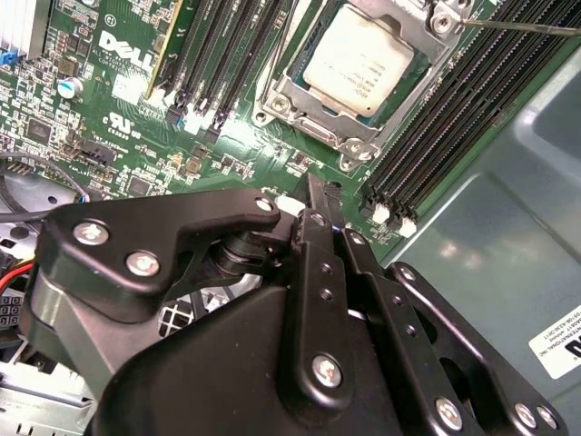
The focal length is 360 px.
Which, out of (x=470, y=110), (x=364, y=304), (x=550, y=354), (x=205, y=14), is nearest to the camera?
(x=364, y=304)

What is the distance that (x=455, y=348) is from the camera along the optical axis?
0.329 feet

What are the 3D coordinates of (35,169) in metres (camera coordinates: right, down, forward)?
(-0.148, -0.027, 0.207)

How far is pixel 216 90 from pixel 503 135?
15.7cm

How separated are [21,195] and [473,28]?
0.278 m

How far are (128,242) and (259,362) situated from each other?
35mm

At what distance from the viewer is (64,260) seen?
6.4 centimetres

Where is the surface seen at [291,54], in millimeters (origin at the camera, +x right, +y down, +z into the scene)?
(1, -78, 172)

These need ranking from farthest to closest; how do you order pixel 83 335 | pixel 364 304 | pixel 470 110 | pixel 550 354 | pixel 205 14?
1. pixel 470 110
2. pixel 205 14
3. pixel 550 354
4. pixel 364 304
5. pixel 83 335

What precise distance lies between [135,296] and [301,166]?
0.505ft

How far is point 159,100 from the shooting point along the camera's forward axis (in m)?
0.166

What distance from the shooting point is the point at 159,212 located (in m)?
0.086

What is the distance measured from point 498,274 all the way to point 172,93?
0.584 ft

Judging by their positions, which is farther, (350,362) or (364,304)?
(364,304)

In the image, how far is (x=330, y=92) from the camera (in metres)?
0.177

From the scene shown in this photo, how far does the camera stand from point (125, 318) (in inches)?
2.65

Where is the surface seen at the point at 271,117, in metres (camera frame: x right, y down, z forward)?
(-0.009, -0.052, 0.191)

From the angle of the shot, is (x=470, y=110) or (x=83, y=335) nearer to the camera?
(x=83, y=335)

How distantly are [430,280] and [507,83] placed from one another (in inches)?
4.37

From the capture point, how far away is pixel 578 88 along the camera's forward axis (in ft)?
0.566

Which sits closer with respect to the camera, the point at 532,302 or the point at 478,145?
the point at 532,302

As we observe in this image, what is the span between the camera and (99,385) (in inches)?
2.47

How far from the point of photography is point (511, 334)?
14.7 centimetres
